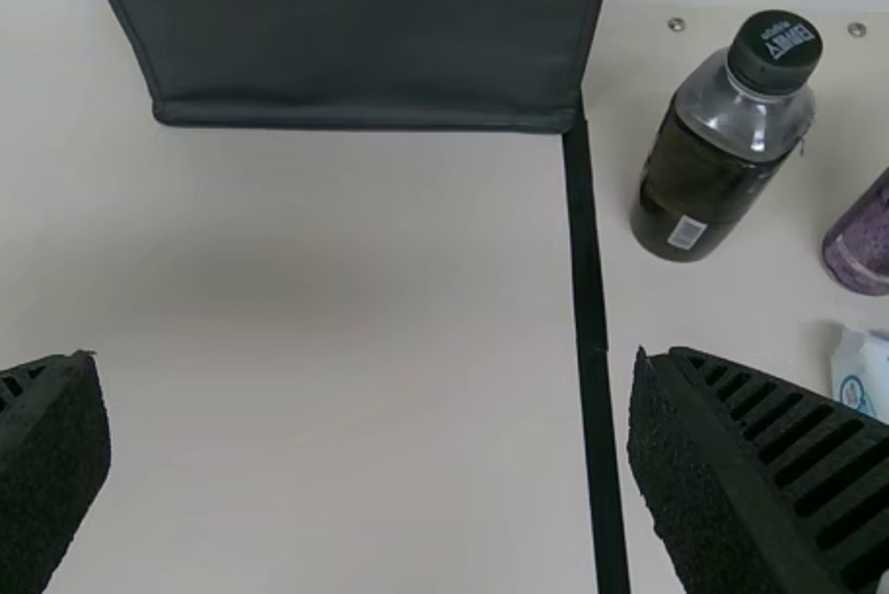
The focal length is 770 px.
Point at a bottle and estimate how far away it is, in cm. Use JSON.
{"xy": [740, 113], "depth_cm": 39.3}
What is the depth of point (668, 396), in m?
0.10
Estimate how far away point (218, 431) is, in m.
0.45
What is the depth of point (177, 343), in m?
0.47
